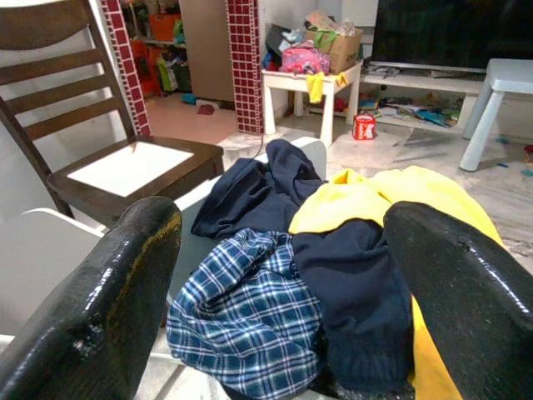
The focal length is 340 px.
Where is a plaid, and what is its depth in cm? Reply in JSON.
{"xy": [245, 317], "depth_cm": 29.4}
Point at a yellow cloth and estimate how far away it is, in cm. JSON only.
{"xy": [352, 196], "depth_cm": 38.0}
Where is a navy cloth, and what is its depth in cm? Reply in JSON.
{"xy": [258, 196], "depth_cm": 47.7}
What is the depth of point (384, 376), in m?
0.274
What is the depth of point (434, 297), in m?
0.081
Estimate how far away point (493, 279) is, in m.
0.063
